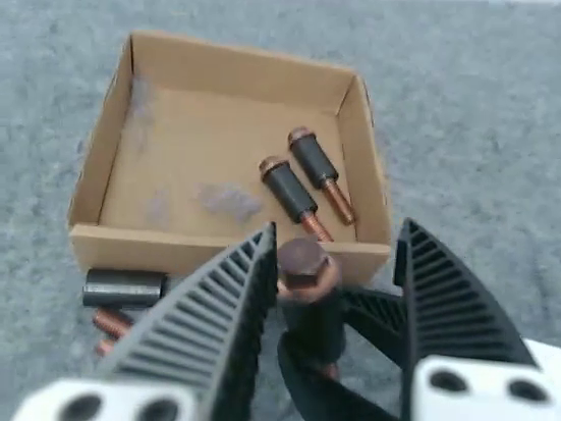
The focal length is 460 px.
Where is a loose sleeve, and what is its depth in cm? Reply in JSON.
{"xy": [121, 288], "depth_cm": 22.3}
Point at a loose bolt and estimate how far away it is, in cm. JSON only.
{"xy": [106, 324], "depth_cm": 21.4}
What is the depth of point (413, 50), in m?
0.46
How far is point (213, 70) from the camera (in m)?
0.33
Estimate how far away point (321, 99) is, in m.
0.35
